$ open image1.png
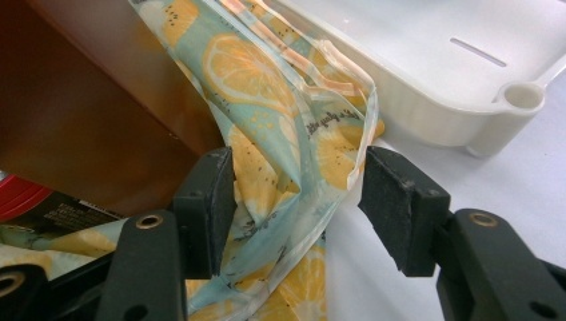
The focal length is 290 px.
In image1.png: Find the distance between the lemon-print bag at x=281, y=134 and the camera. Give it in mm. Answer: 107
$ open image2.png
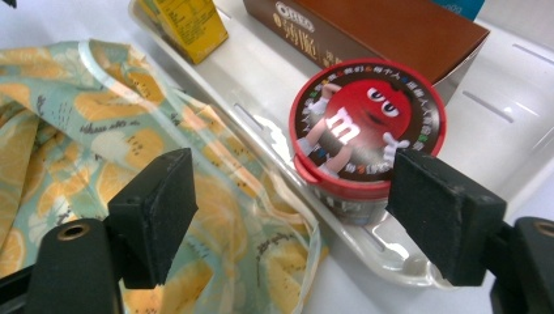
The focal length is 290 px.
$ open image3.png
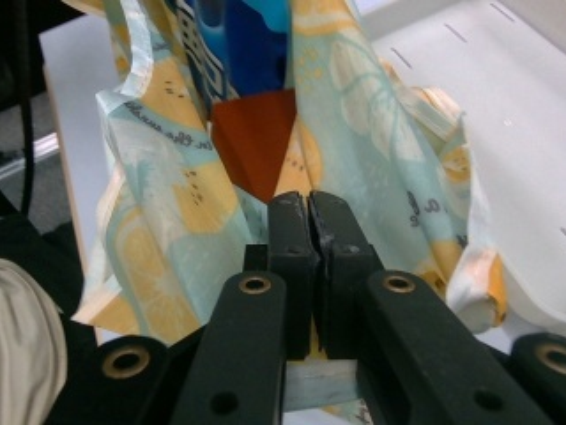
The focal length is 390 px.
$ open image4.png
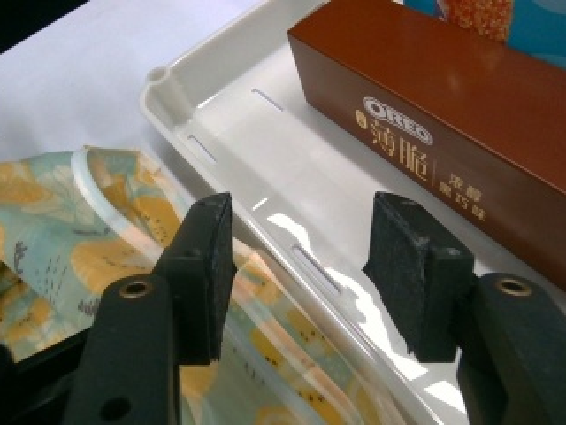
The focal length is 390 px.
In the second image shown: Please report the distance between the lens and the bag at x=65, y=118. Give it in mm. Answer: 155
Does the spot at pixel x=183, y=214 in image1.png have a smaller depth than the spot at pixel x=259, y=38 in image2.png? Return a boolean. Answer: True
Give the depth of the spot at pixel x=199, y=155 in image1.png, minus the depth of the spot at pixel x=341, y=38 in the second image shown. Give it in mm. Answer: -81
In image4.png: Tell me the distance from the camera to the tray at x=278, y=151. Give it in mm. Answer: 235
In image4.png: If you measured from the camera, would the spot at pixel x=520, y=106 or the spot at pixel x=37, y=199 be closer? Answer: spot at pixel x=520, y=106
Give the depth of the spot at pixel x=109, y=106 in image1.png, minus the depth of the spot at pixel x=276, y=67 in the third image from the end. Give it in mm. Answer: -157
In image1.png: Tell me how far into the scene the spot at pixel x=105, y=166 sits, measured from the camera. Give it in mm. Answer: 97
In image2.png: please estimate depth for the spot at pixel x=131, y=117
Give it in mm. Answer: 147
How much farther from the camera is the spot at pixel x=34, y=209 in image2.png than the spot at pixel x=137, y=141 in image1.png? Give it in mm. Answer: 138
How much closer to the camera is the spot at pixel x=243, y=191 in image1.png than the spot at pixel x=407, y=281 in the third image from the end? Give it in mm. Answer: 28
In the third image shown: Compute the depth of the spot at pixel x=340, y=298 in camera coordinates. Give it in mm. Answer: 82
